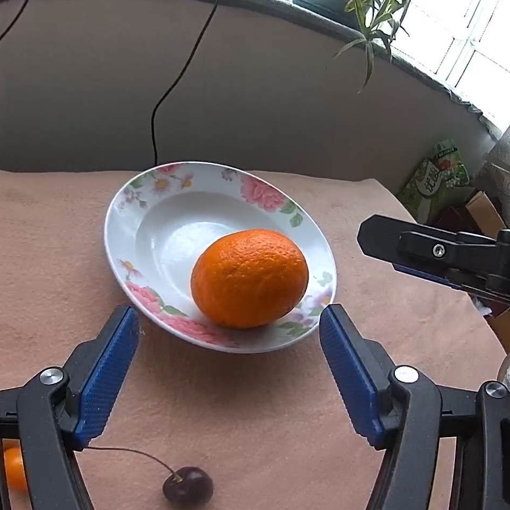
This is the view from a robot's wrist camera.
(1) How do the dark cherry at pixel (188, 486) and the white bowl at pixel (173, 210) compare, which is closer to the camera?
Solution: the dark cherry
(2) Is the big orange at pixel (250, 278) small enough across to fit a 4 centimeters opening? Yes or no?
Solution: no
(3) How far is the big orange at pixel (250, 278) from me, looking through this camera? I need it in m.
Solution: 0.173 meters
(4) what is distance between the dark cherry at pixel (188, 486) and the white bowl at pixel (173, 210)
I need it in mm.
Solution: 208 millimeters
